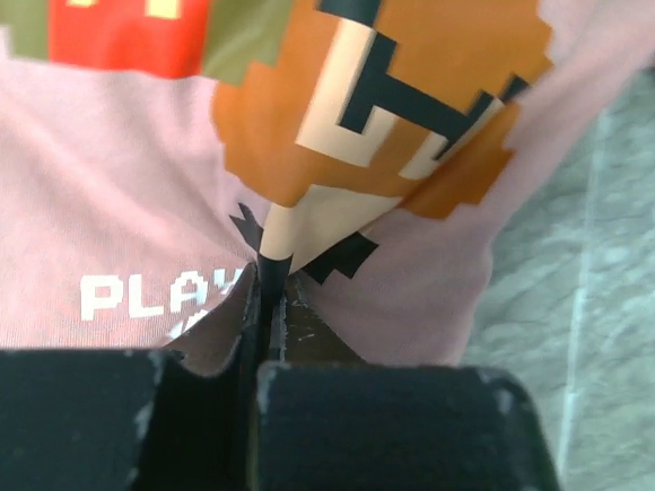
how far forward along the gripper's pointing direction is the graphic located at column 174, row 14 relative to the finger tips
The fingertips would draw even with the graphic located at column 174, row 14 after a forward move of 5.0cm.
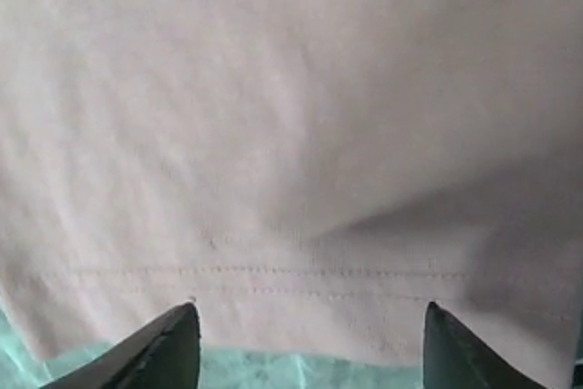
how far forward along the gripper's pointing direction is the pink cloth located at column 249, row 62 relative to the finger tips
The fingertips would draw even with the pink cloth located at column 249, row 62 after a forward move of 4.3cm.
